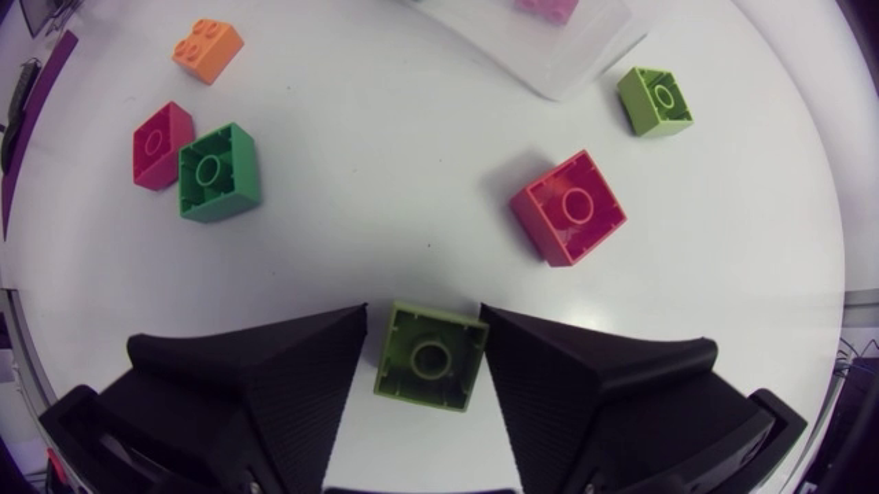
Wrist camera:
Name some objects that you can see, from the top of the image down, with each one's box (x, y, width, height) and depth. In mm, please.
- orange toy block: [172, 19, 71, 66], 112 mm
- lime green toy block: [618, 67, 76, 70], 114 mm
- lime green toy block: [179, 124, 82, 98], 101 mm
- red toy block: [510, 151, 116, 115], 109 mm
- lime green toy block: [375, 302, 114, 110], 101 mm

